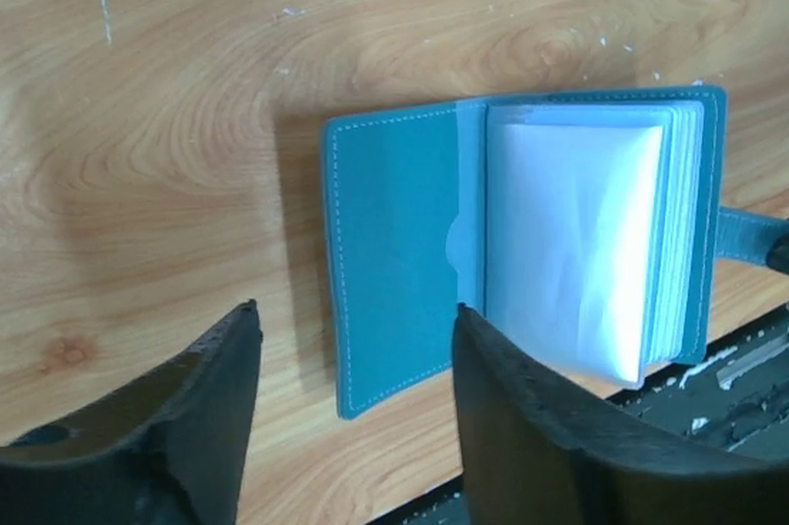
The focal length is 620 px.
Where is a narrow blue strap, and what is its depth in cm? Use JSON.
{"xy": [748, 232], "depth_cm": 21.6}
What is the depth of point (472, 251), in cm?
23.5
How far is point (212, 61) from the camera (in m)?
0.186
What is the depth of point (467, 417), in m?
0.119
